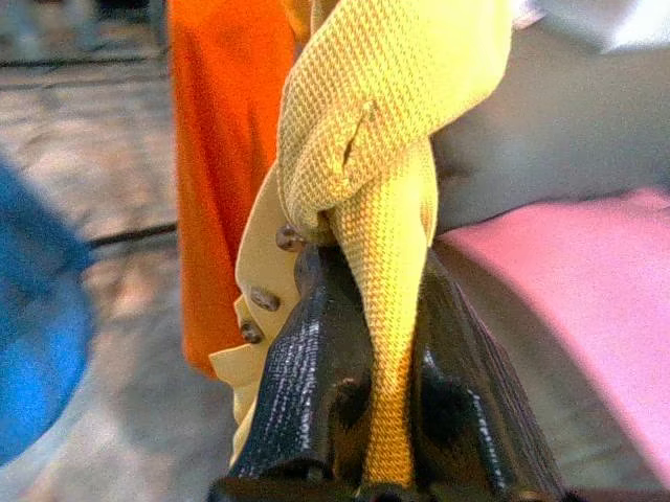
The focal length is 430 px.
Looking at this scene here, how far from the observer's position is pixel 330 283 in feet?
0.218

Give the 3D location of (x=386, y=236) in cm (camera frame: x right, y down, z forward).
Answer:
(0.8, -0.1, 6.4)

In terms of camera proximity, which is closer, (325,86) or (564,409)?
(325,86)

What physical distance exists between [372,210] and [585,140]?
1.721 feet

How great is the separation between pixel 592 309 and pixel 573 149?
194 mm

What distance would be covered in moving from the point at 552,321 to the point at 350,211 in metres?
0.410

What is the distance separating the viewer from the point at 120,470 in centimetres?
66.5

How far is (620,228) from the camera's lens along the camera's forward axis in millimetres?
492

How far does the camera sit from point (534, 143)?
456mm

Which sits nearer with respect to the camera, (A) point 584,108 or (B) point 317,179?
(B) point 317,179

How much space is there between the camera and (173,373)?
800 mm

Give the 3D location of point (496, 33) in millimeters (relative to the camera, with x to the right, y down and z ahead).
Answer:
(26, -34, 67)

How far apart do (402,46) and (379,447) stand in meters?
0.058

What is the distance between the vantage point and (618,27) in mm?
554

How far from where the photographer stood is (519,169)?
0.461 m

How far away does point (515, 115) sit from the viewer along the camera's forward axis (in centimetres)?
44.9

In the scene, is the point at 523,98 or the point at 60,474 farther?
the point at 60,474

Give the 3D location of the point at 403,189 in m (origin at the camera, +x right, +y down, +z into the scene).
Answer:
(0.010, -0.008, 0.066)

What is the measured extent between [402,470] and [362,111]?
5.3 cm

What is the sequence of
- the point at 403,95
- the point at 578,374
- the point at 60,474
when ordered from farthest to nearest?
the point at 60,474 → the point at 578,374 → the point at 403,95

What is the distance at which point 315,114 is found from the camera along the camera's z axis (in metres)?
0.065

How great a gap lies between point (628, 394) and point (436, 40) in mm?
415

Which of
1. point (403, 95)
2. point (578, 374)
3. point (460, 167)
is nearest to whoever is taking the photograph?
point (403, 95)
